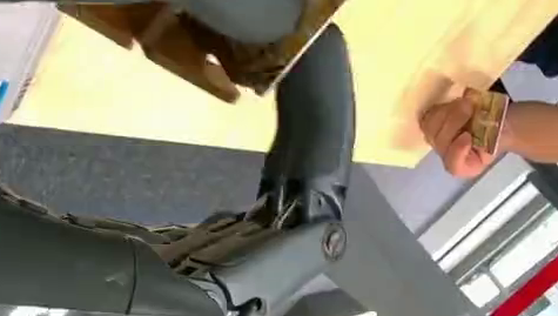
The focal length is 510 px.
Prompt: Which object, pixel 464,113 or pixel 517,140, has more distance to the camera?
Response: Pixel 517,140.

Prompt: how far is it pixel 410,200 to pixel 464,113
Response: Approx. 252.6 cm.

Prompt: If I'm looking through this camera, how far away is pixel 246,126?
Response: Approx. 39.3 cm.

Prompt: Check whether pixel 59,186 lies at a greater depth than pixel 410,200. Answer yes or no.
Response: No.

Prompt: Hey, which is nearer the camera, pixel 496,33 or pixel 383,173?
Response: Pixel 496,33.

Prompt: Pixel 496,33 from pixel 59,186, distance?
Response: Approx. 133.3 cm.

